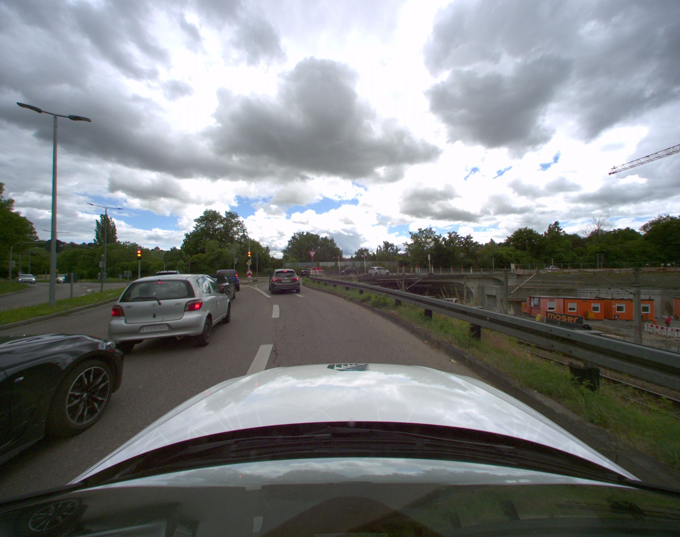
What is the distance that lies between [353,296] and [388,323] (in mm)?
4944

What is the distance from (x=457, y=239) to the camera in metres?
58.2

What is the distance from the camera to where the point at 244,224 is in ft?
182

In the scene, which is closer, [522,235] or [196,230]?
[196,230]

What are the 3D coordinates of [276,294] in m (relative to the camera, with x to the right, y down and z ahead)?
(-4.14, 1.62, 15.42)

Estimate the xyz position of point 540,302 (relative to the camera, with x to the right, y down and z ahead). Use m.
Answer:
(25.85, 4.63, 33.56)

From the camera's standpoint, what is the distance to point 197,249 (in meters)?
52.5

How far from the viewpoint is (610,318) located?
34129 mm

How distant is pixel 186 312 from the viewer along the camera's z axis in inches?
195

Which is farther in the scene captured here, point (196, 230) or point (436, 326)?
point (196, 230)

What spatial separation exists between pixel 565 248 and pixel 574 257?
525 centimetres

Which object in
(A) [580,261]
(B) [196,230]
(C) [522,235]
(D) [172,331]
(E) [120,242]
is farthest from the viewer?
(E) [120,242]

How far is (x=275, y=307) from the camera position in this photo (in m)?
10.3

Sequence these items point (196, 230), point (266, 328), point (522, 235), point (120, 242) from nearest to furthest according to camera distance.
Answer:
point (266, 328), point (196, 230), point (522, 235), point (120, 242)

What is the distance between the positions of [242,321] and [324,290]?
27.7 feet

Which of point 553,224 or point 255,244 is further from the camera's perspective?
point 553,224

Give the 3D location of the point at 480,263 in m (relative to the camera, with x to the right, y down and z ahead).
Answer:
(31.73, -0.72, 59.56)

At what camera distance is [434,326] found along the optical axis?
5982 millimetres

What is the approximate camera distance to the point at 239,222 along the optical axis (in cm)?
5455

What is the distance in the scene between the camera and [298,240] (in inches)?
3102

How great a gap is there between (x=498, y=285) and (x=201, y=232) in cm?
5990

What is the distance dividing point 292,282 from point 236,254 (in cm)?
3605

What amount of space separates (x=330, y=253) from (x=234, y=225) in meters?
27.9
